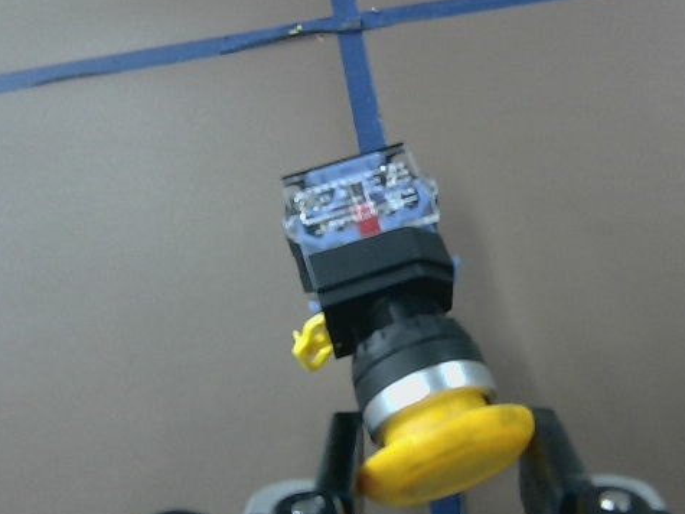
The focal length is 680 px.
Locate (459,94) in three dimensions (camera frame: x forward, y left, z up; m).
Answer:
(0.222, -0.038, 0.053)

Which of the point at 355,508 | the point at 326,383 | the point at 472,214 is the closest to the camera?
the point at 355,508

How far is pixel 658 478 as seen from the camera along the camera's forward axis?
155mm

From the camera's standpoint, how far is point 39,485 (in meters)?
0.171

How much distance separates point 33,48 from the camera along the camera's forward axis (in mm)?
249

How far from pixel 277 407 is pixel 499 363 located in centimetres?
5.9

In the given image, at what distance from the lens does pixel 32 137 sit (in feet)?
0.750

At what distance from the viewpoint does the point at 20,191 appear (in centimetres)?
21.8

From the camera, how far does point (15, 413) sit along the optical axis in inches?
7.15

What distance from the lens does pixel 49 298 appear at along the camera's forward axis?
19.8cm

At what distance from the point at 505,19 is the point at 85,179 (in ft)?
0.493

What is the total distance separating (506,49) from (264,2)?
89 mm

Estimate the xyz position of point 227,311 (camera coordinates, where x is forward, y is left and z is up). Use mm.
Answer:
(190, 32, -15)

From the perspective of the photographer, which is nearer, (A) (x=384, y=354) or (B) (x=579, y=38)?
(A) (x=384, y=354)

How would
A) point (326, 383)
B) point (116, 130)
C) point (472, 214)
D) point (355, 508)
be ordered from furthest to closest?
point (116, 130)
point (472, 214)
point (326, 383)
point (355, 508)

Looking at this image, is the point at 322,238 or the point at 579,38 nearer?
the point at 322,238

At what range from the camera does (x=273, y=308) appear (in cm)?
18.8

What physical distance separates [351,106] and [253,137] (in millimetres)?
33

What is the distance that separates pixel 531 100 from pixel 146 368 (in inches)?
5.67

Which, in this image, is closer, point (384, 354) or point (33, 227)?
point (384, 354)

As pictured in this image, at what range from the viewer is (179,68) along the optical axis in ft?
0.780

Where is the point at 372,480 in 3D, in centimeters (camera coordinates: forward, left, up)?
(12.4, -0.6, -4.2)
